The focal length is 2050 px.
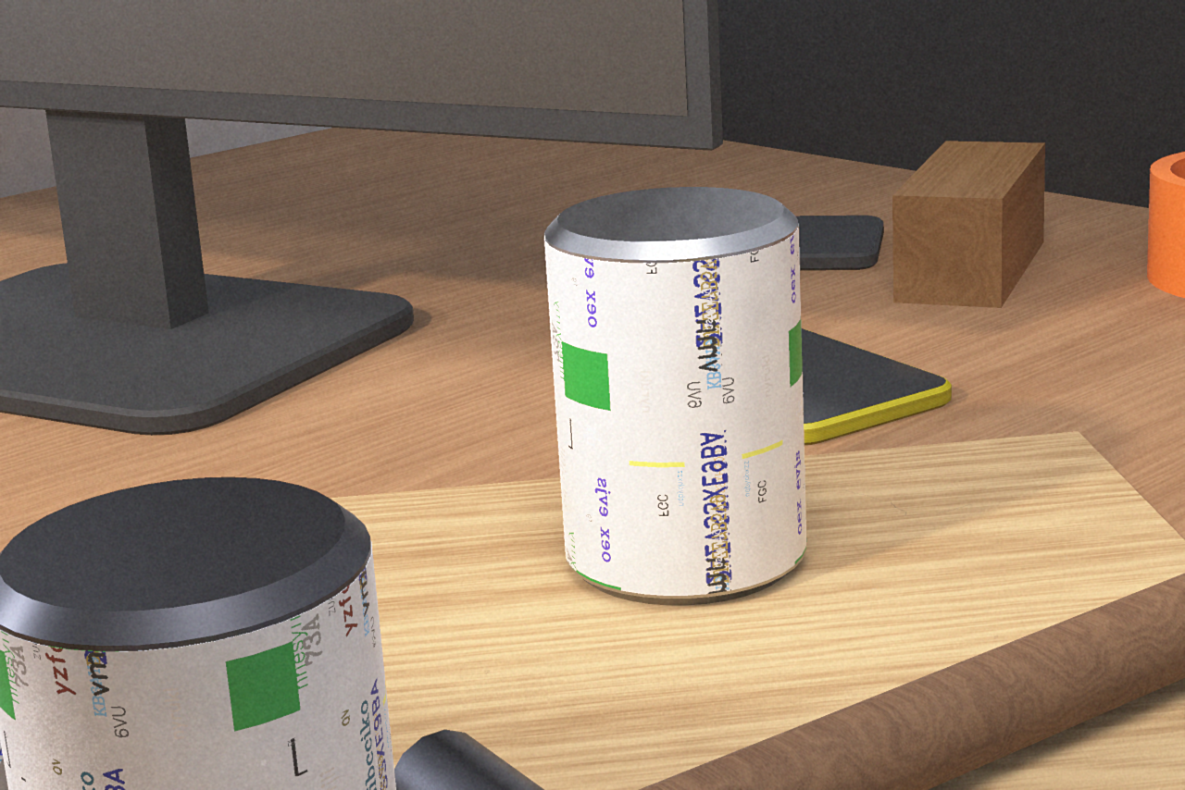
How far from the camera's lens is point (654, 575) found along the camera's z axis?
59.5 centimetres

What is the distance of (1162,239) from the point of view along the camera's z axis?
874 millimetres

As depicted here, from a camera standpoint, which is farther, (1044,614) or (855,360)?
(855,360)

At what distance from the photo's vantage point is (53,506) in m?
0.710

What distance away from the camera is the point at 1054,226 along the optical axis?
99.3 cm

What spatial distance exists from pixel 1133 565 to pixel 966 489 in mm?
77

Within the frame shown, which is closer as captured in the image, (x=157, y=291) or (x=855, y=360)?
(x=855, y=360)

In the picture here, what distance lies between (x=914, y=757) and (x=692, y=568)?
131mm

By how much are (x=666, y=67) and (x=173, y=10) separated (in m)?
0.219

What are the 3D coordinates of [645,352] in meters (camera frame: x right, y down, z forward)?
(0.015, -0.012, 0.572)

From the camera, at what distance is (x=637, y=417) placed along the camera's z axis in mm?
580

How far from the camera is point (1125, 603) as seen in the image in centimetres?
52.6

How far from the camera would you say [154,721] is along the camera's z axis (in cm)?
32.1

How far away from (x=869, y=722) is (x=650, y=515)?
13.0cm

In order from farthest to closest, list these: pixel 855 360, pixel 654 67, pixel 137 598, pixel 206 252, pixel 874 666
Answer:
pixel 206 252
pixel 855 360
pixel 654 67
pixel 874 666
pixel 137 598

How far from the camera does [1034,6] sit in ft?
3.397

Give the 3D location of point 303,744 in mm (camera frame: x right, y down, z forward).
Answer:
(-47, 57, 333)
